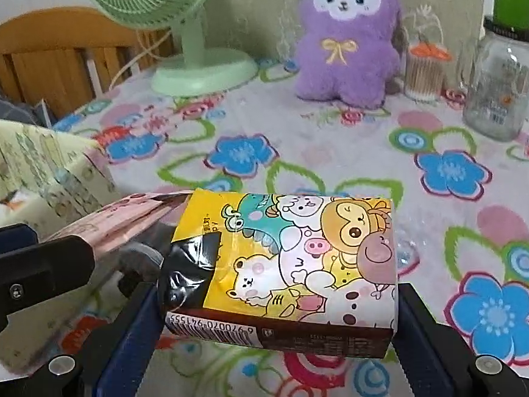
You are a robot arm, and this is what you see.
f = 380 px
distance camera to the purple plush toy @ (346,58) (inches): 17.2
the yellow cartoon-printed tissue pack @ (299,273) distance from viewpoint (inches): 4.3
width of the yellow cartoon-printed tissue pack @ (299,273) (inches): 2.0
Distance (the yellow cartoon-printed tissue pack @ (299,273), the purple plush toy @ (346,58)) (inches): 15.2
